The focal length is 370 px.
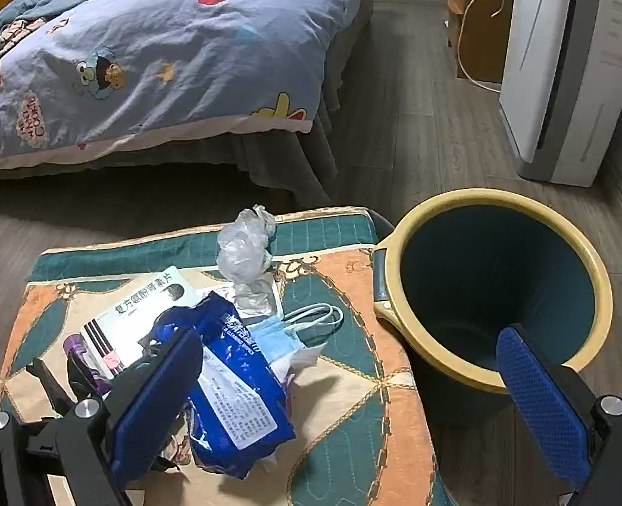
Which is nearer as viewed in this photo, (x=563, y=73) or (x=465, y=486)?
(x=465, y=486)

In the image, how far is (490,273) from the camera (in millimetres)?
482

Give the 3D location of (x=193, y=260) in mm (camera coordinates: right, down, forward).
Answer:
(-145, 10, 437)

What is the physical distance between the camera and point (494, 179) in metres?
0.826

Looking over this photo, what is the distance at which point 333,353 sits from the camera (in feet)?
1.109

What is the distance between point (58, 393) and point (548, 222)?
551 mm

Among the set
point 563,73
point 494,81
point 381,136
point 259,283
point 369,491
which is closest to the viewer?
point 369,491

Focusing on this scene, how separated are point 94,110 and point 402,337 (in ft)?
2.438

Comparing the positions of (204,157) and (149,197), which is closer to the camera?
(204,157)

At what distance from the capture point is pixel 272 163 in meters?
0.657

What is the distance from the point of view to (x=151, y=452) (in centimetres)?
7.4

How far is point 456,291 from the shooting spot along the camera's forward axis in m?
0.517

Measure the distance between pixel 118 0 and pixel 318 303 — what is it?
78.4 centimetres

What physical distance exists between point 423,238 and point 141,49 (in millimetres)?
592

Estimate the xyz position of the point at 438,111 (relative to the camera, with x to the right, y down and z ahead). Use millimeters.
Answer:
(407, -455, 1068)

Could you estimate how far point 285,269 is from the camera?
41.3 centimetres

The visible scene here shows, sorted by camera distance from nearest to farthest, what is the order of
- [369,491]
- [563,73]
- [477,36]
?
1. [369,491]
2. [563,73]
3. [477,36]

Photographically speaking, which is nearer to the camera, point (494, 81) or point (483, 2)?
point (483, 2)

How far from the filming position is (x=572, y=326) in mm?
342

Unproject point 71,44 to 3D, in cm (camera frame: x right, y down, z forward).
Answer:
(-56.0, -45.2, 59.8)

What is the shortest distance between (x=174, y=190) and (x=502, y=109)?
39.36 inches

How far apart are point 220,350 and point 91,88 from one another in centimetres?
66.9

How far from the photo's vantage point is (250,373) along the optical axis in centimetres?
27.0
